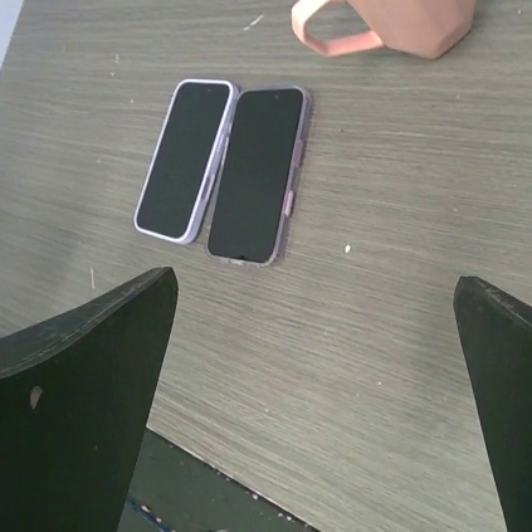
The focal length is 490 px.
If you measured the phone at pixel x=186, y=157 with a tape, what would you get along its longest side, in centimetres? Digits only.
14.9
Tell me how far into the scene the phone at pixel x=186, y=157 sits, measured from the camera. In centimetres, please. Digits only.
44.0
